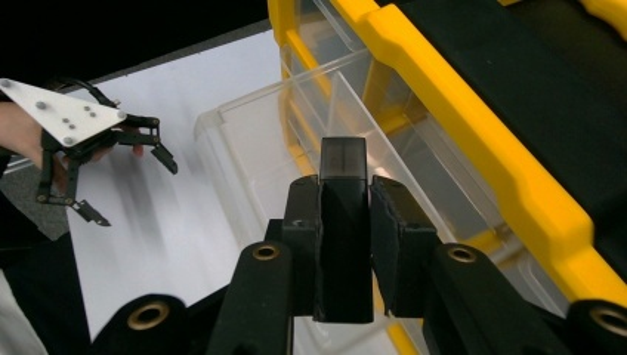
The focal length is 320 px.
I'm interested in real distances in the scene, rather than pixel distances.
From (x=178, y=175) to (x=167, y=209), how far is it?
5.2 cm

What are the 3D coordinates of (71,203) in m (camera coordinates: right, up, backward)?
(-0.255, -0.028, -0.338)

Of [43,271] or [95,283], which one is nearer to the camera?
[95,283]

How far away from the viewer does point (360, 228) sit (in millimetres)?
86

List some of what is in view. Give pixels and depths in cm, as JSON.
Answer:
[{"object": "small black block", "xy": [340, 222], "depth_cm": 8.6}]

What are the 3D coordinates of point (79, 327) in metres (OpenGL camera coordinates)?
(-0.309, -0.199, -0.422)

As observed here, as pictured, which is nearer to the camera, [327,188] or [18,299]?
[327,188]

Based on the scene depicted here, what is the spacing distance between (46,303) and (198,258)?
22.2 cm

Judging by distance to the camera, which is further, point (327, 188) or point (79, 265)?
point (79, 265)

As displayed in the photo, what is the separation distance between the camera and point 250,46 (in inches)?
22.94

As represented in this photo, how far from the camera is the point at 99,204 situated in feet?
1.448

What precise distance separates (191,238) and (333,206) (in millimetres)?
384

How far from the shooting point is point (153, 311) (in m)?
0.055

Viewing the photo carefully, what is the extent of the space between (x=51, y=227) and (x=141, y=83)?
2.935 ft

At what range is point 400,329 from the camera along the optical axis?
0.361 metres

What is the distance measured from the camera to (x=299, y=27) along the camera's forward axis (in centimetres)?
34.0

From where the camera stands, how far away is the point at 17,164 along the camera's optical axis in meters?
1.199

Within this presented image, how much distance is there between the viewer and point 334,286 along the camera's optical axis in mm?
82
